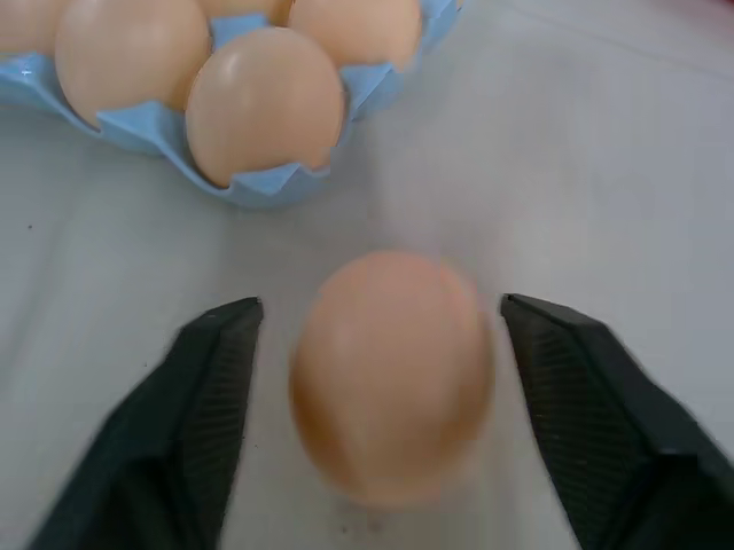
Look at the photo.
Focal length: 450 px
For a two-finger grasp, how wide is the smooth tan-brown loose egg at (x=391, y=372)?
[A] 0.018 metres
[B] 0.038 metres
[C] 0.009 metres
B

